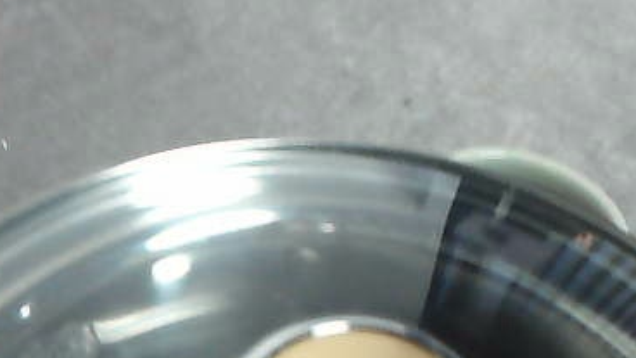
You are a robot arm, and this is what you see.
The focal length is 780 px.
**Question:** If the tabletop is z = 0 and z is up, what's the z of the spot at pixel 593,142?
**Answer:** 0.000 m

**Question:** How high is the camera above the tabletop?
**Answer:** 0.302 m

